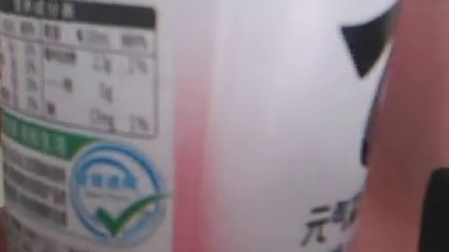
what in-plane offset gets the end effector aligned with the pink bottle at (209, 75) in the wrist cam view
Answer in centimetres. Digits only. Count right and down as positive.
(0.0, -4.3)

